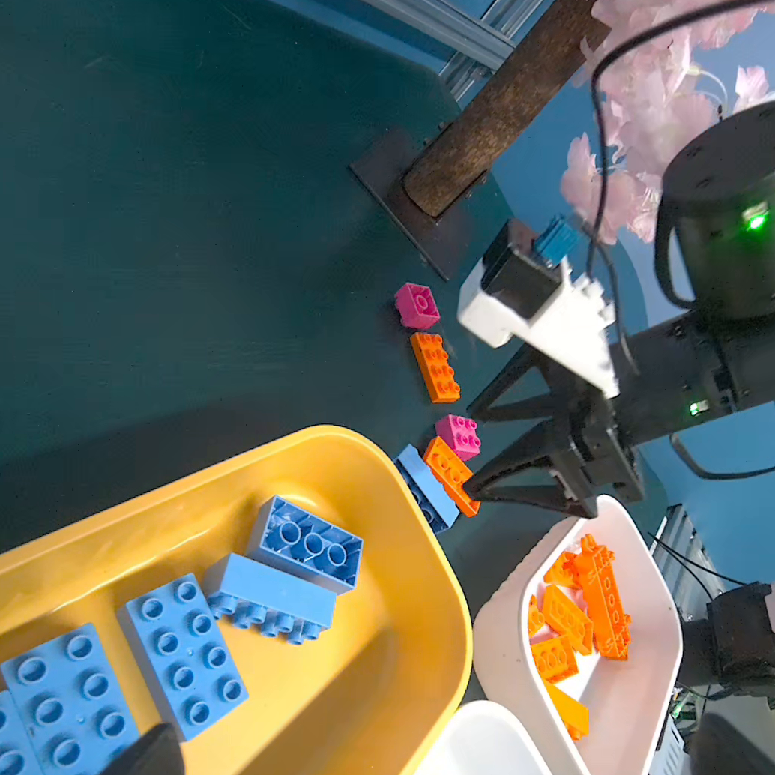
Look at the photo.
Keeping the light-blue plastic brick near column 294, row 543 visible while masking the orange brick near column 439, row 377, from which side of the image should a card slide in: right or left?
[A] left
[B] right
B
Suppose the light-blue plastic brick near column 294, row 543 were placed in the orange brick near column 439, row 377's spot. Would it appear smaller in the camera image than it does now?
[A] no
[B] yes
B
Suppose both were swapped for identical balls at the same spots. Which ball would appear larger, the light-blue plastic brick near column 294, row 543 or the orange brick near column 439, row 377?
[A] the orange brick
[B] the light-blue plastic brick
B
